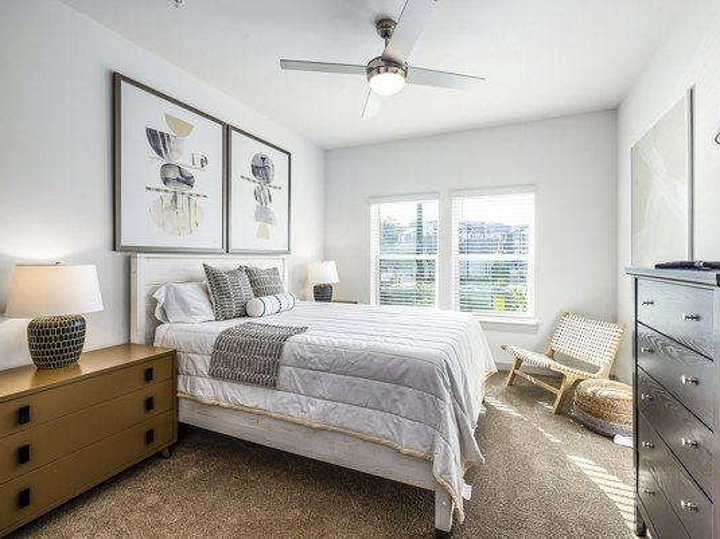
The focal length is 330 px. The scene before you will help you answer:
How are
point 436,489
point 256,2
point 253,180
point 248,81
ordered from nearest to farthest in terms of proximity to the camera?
1. point 436,489
2. point 256,2
3. point 248,81
4. point 253,180

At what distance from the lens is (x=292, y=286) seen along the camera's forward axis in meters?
4.13

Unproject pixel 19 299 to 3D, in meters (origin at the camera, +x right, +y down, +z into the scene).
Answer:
(-1.67, 0.15, 1.74)

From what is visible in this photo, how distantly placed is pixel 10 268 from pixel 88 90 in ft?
3.95

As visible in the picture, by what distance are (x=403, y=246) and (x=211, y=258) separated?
7.58ft

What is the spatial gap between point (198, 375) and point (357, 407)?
3.69 ft

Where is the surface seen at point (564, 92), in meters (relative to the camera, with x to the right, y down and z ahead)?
(1.86, -1.61, 2.94)

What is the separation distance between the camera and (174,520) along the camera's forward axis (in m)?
1.64

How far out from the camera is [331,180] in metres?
4.73

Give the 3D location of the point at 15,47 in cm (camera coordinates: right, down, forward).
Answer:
(-189, -122, 194)

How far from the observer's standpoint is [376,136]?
4.16 m

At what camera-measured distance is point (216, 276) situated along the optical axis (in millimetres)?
2700

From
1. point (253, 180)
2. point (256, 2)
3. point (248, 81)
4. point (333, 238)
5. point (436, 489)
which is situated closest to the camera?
point (436, 489)

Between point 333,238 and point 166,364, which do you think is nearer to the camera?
point 166,364

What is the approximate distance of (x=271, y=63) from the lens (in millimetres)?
2671

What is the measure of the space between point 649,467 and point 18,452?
2.65 meters

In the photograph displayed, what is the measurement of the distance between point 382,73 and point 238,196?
1978mm

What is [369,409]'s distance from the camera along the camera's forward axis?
164cm

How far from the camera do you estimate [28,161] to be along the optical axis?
201cm

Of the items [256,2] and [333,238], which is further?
[333,238]

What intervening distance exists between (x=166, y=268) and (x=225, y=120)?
1518 mm

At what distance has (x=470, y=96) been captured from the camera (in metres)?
3.07
